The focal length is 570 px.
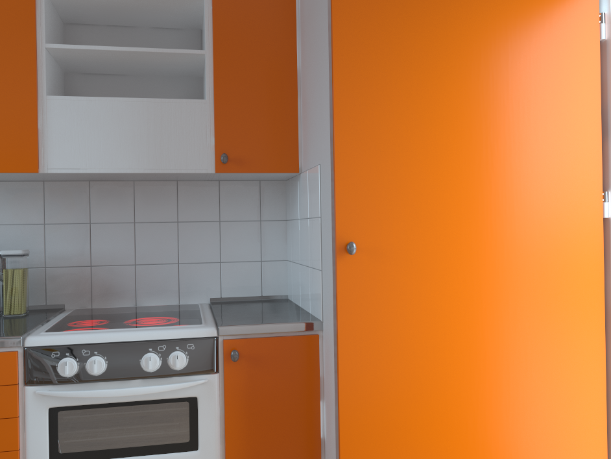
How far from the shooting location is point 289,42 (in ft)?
7.58

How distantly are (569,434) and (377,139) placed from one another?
1.13 m

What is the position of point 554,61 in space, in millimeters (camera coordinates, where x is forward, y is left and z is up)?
(1853, -798, 539)

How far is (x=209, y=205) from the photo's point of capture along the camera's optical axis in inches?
102

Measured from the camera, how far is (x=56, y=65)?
7.59 feet

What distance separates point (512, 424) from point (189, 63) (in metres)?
1.82

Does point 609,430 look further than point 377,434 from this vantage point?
Yes

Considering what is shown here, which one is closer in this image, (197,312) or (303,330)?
(303,330)

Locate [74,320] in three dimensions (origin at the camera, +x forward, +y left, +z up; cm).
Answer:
(213, 86, -34)

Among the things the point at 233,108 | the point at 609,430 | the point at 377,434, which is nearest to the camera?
the point at 377,434

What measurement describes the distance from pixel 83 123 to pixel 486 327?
1.61 meters

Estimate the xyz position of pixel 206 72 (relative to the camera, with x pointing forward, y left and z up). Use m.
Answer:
(2.26, 0.39, 0.62)

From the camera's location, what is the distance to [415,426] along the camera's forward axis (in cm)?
180

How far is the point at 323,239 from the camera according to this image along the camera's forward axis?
6.51ft

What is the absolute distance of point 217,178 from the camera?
2.49 m

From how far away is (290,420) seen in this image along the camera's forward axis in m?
2.00

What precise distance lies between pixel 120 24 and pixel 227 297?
1.30m

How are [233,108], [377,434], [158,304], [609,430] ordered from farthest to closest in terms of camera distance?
[158,304], [233,108], [609,430], [377,434]

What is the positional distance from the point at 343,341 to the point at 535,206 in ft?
2.45

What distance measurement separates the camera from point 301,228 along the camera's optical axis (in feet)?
7.63

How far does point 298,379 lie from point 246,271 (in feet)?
2.48

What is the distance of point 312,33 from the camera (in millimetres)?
2092

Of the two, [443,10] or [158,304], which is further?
[158,304]
